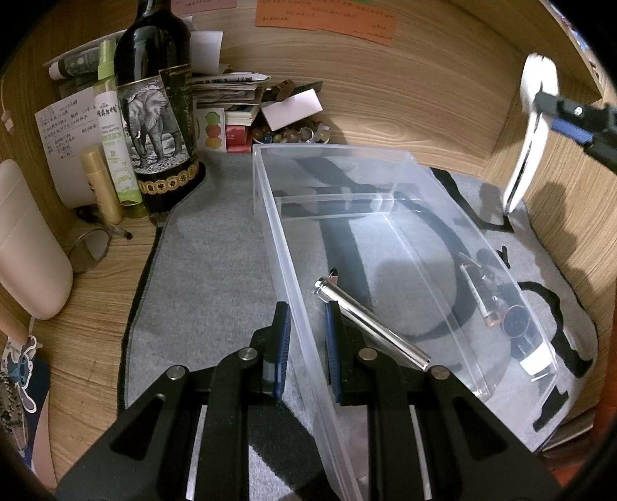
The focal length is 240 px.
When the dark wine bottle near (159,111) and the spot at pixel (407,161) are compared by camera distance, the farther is the spot at pixel (407,161).
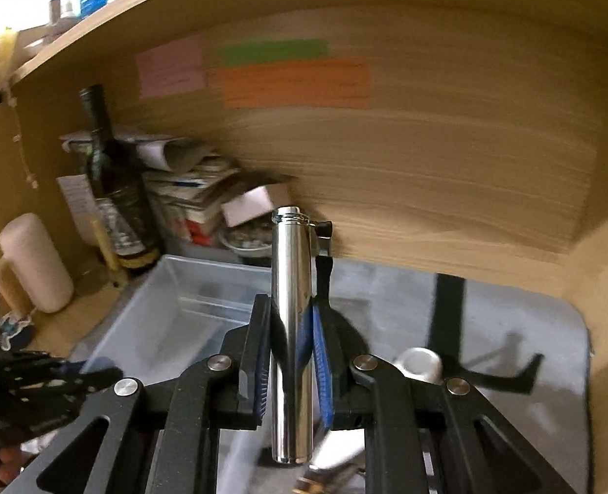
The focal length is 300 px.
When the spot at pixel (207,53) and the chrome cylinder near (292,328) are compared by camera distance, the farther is the spot at pixel (207,53).
